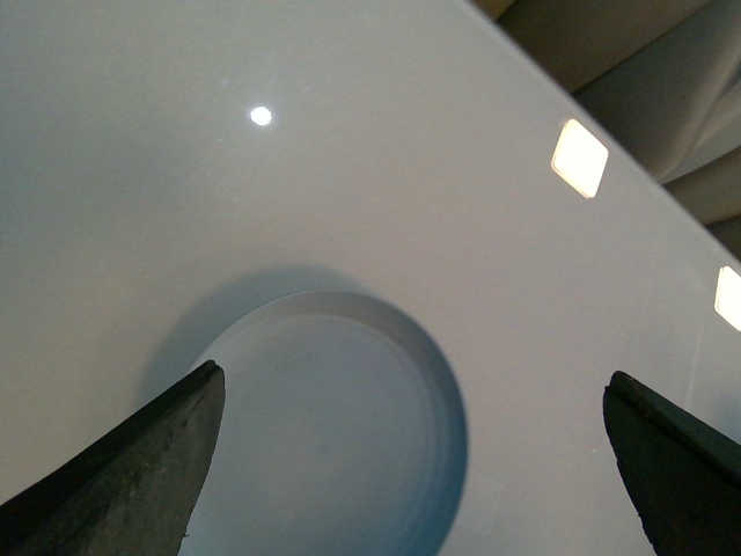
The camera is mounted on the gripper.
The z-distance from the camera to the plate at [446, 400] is 0.316 meters.
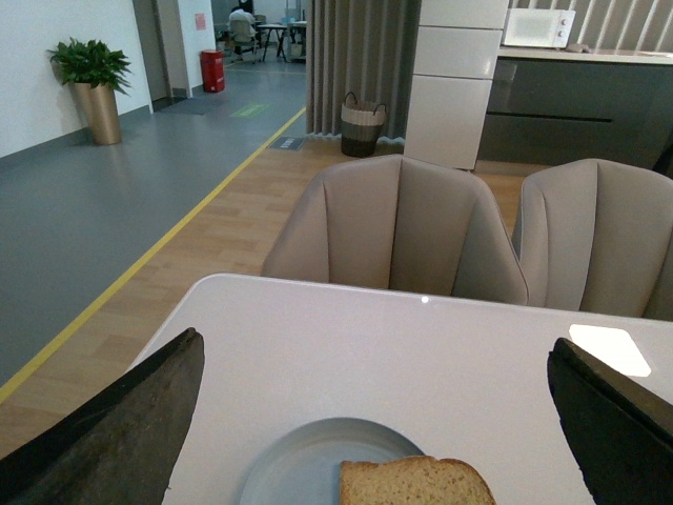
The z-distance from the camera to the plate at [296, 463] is 0.441 meters.
